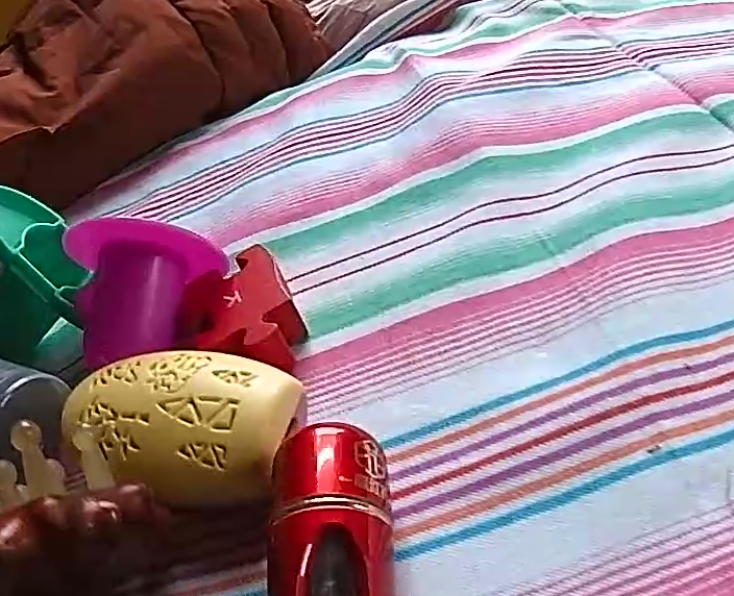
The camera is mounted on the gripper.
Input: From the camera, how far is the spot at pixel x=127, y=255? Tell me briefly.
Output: Looks like 0.196 meters.
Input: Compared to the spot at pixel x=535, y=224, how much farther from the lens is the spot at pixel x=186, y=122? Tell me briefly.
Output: Roughly 0.140 meters.
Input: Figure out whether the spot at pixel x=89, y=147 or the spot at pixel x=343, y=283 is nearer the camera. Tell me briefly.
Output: That's the spot at pixel x=343, y=283.
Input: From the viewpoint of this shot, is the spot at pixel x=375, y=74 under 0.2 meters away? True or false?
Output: False
